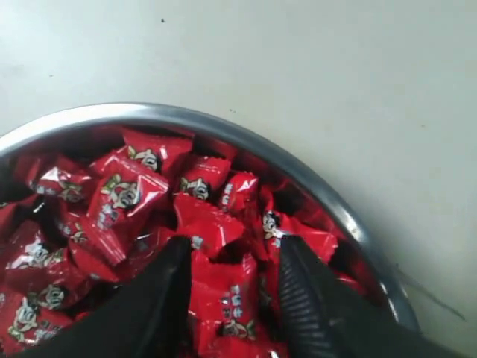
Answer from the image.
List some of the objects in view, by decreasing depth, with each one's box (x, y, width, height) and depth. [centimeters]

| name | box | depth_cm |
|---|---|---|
| red wrapped candy | [259, 186, 15, 26] | 17.1 |
| red wrapped candy | [115, 227, 60, 55] | 16.7 |
| red wrapped candy | [178, 157, 53, 44] | 16.6 |
| red wrapped candy | [218, 172, 41, 47] | 16.3 |
| red wrapped candy | [262, 210, 76, 53] | 16.2 |
| red wrapped candy | [122, 129, 70, 50] | 16.1 |
| red wrapped candy | [0, 286, 72, 69] | 16.1 |
| red wrapped candy | [15, 154, 82, 49] | 16.0 |
| red wrapped candy | [3, 222, 89, 88] | 15.7 |
| round metal bowl | [0, 103, 419, 228] | 15.6 |
| red wrapped candy | [189, 251, 73, 103] | 15.4 |
| red wrapped candy | [83, 156, 85, 109] | 15.2 |
| red wrapped candy | [174, 194, 70, 65] | 15.0 |

